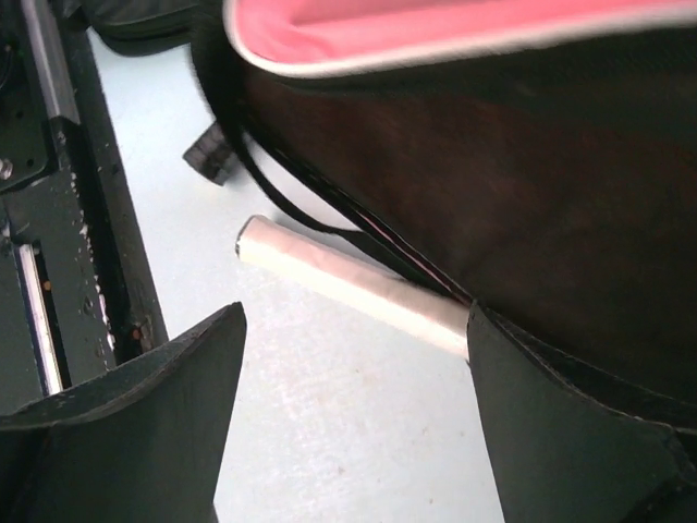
(1) distance camera the spot at 369,159
In millimeters, please.
Solution: The image puts the spot at 369,159 at a depth of 213 millimeters.
(2) what is distance of the spot at 391,353 to the camera
In millimeters, please.
Solution: As far as I can tell, the spot at 391,353 is 280 millimeters from the camera.
(3) The spot at 113,473 vs the spot at 403,174: is the first one nearer the camera?
Solution: yes
